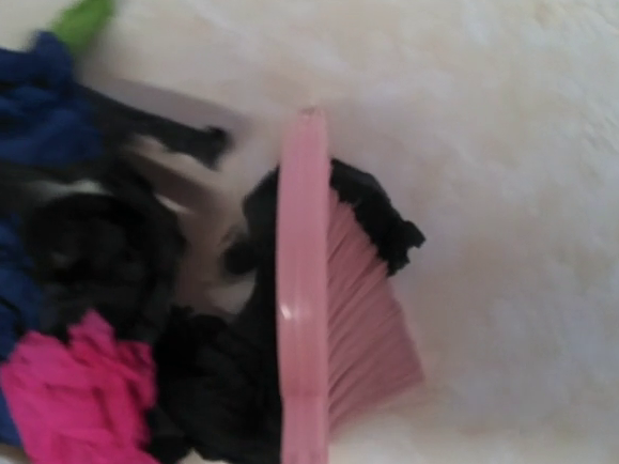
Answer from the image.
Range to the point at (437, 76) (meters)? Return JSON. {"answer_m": 0.24}
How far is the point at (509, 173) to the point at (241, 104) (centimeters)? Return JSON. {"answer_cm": 13}
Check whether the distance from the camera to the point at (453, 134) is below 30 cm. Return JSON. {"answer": true}
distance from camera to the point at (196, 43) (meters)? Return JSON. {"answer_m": 0.20}
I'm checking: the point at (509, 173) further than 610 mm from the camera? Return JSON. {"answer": false}
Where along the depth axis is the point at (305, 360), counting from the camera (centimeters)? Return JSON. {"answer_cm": 11}
